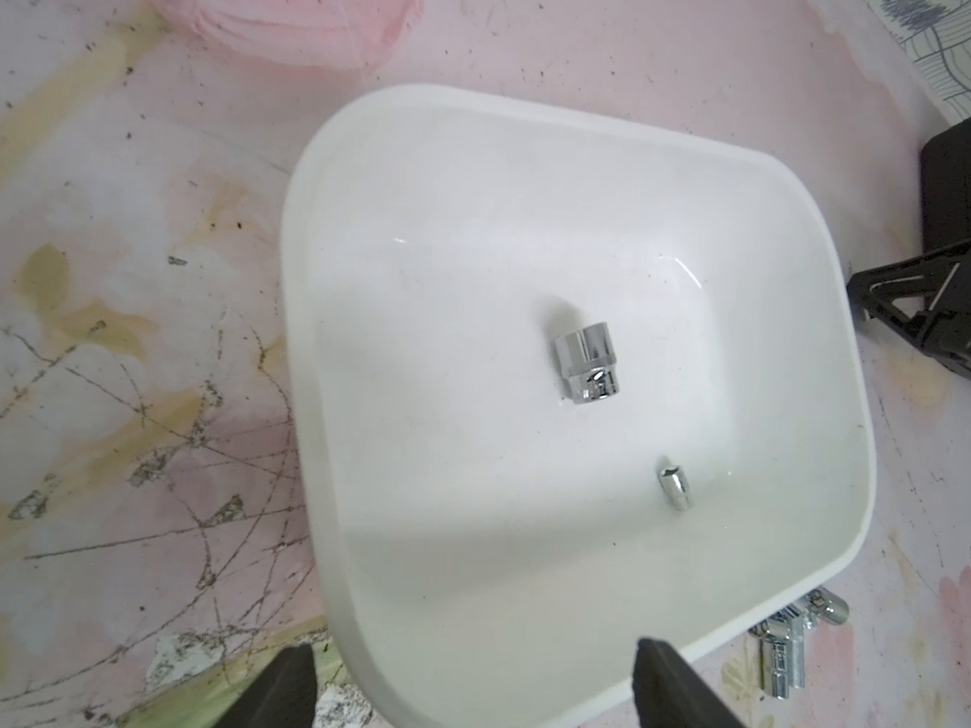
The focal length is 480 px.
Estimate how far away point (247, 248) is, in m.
0.168
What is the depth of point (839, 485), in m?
0.226
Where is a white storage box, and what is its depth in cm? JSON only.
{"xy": [362, 426], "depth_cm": 17.4}
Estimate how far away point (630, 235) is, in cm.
24.0
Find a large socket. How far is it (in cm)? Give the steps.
Position in the image: (586, 367)
Edge pixels: (578, 330), (597, 399)
Size in the image = √((597 − 578)² + (399 − 330)²) = 72 px
True size ≈ 3.0 cm
Distance from the camera = focal length × true size / size in the image = 480 × 3.0 / 72 = 20.0 cm
